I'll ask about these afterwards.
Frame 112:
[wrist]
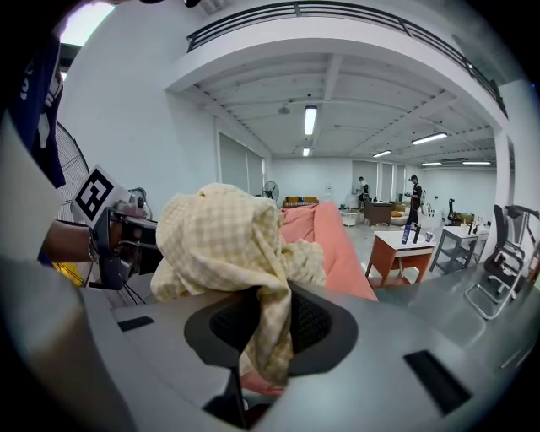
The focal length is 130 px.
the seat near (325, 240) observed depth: 0.64 meters
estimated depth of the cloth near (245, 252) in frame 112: 0.09 meters
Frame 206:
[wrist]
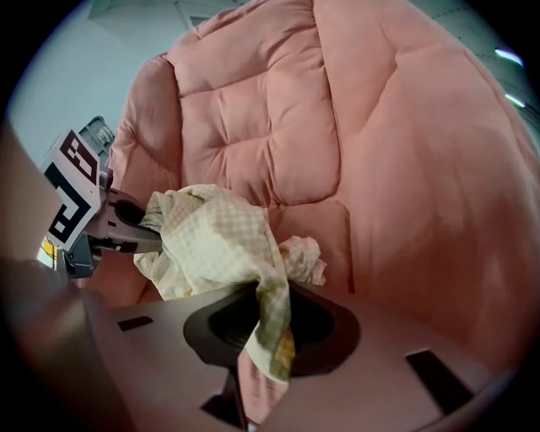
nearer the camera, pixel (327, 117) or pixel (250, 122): pixel (327, 117)
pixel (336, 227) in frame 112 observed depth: 0.62 meters
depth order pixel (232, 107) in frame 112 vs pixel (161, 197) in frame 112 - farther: pixel (232, 107) in frame 112
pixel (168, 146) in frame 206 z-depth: 0.24 meters
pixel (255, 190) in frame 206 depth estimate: 0.26 meters
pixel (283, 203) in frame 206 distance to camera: 0.24 meters
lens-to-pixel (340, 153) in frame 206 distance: 0.17 meters
